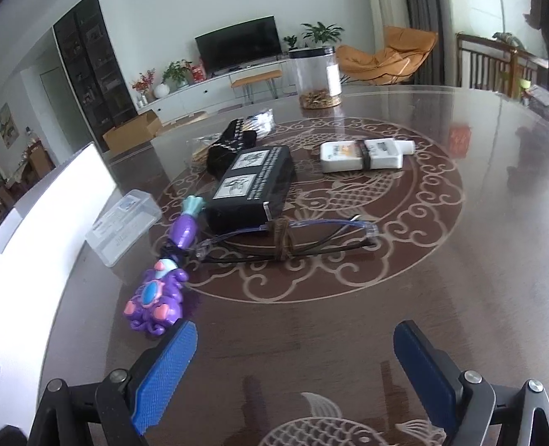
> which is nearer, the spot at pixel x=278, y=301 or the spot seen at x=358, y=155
It looks like the spot at pixel x=278, y=301 is nearer.
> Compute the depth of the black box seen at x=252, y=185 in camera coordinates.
8.6in or so.
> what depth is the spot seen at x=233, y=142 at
The camera is 11.8in from the spot seen at x=233, y=142.
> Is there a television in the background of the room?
Yes, there is.
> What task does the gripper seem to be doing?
Reaching to pick up tabletop items
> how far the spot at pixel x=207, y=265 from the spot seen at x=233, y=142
About 6.3in.
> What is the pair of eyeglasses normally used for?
Eyeglasses are worn to help a person see more clearly.
